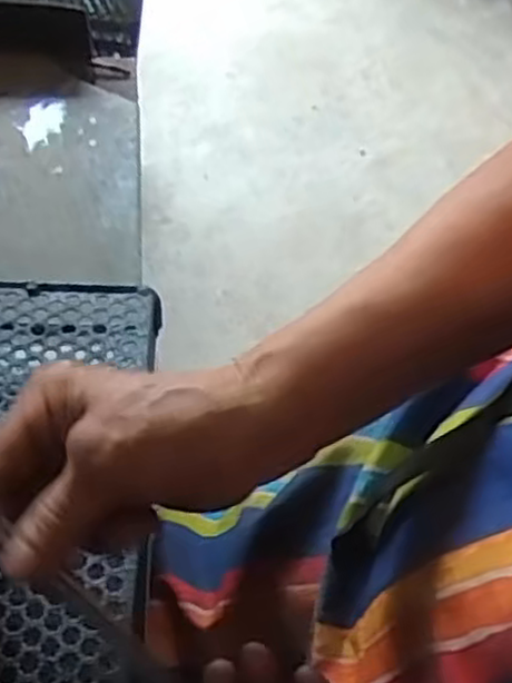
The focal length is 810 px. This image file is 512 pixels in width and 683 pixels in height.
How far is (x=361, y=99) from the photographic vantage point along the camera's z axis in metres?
1.634

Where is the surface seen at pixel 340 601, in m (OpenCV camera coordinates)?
(0.043, 0.134, 0.413)

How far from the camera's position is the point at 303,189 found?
4.779ft

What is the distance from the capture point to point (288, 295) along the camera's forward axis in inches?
51.33

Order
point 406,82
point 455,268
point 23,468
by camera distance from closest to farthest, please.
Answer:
point 23,468, point 455,268, point 406,82

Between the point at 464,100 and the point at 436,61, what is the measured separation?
13.4cm

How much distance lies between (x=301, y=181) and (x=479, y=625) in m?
1.245

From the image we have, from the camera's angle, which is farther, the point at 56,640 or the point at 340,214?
the point at 340,214

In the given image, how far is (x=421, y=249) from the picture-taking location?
1.102 ft

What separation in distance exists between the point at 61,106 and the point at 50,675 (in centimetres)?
51.0

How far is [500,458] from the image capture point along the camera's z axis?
1.027 feet

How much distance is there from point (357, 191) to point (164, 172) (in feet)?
1.114

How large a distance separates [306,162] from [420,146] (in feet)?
0.723

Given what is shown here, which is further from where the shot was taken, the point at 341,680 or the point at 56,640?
the point at 341,680

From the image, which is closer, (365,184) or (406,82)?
(365,184)

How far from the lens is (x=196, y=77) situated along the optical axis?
163.8 centimetres

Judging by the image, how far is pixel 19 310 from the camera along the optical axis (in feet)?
1.528

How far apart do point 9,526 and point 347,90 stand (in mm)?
1483

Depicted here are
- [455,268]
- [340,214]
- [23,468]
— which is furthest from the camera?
[340,214]

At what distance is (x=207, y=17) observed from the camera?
5.663 ft

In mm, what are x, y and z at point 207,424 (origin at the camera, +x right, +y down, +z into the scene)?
(-18, 30, 292)

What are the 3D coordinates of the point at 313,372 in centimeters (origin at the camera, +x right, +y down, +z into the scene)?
(2.1, 1.2, 31.0)

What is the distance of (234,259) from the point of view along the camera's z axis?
4.365ft
